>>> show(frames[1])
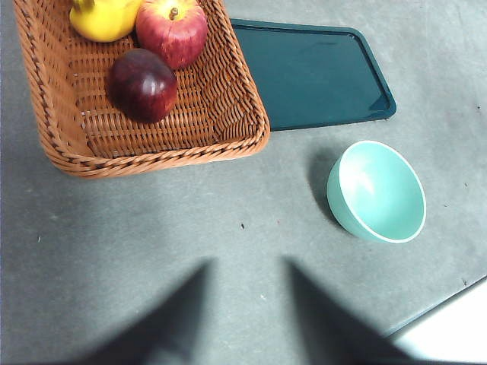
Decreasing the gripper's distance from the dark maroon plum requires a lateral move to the left.
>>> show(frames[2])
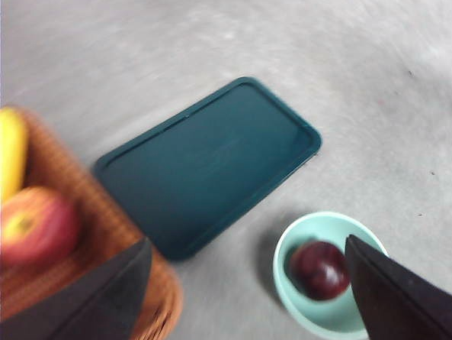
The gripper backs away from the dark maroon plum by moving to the left.
